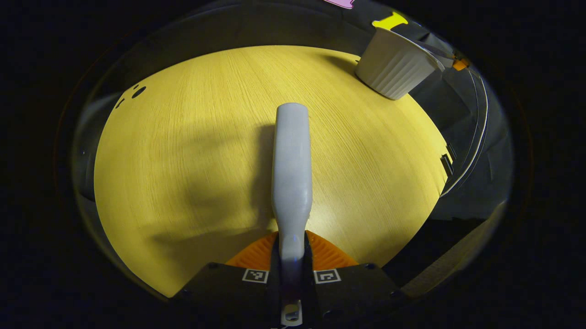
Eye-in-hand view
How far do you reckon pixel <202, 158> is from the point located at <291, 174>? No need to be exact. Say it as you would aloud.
Thirteen centimetres.

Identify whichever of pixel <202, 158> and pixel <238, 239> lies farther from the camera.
Pixel <202, 158>.

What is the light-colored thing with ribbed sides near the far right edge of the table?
A grey bin or cup-like container

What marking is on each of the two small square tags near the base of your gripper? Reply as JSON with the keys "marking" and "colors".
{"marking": "square fiducial-style pattern", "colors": ["black", "white"]}

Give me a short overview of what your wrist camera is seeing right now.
You are looking over a yellowish wood-grain tabletop, with your orange-fingered gripper around a long pale grey object that points away from you. A light grey ribbed container stands near the far right edge of the table, with something bright yellow at its rim. The area around the table is dark, and a thin cable hangs on the right.

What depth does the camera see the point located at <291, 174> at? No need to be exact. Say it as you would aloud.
Twelve centimetres.

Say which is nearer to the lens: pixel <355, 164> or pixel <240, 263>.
Pixel <240, 263>.

